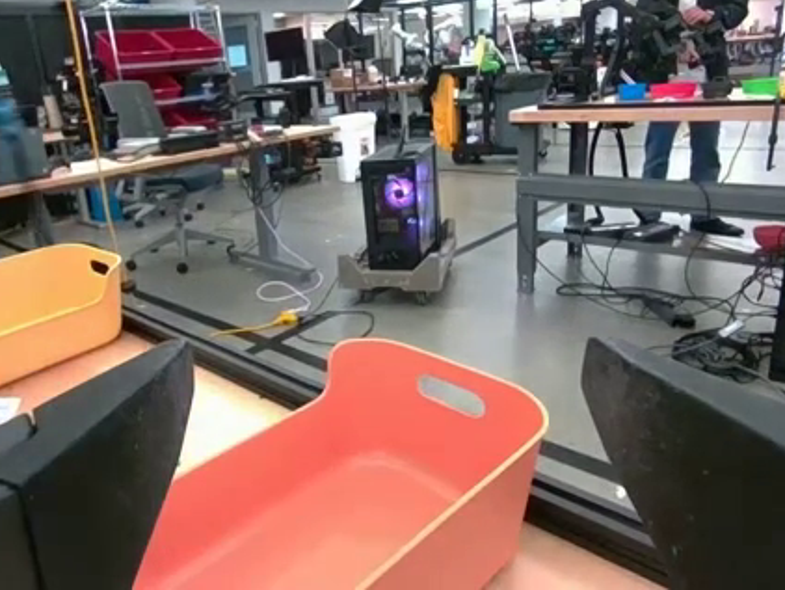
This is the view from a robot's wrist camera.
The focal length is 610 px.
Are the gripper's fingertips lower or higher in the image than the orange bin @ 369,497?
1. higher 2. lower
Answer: 1
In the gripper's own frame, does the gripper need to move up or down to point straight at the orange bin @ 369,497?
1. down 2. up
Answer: 1
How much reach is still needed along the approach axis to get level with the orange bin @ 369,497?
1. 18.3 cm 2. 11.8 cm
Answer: 1
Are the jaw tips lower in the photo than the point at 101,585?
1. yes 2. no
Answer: 2
